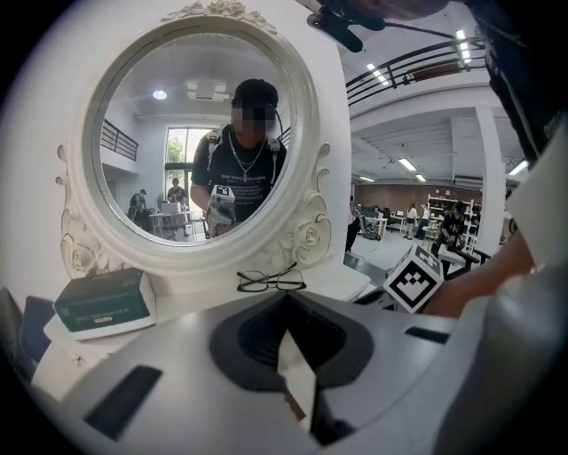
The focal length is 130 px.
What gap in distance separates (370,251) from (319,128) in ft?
12.73

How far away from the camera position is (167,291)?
0.20m

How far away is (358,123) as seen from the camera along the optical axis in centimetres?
203.2

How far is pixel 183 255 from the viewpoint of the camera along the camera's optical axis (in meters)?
0.20

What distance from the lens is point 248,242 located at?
9.80 inches

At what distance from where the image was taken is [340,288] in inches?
10.36

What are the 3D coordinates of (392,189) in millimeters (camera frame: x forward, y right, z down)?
(4725, 4602, -1596)

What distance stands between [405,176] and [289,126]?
6702 mm

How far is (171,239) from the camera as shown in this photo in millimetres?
224

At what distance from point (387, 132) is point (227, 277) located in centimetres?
372.3

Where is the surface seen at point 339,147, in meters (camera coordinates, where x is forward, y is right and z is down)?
(0.368, 0.170, -0.249)

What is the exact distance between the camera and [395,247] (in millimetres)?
3539

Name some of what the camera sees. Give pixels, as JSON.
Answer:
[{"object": "oval mirror", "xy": [201, 142]}]

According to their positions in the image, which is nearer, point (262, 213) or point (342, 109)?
point (262, 213)

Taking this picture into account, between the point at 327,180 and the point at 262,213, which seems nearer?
the point at 262,213

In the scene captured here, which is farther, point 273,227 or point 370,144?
point 370,144

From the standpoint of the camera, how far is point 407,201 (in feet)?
14.44

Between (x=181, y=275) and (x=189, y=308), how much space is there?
0.06 m
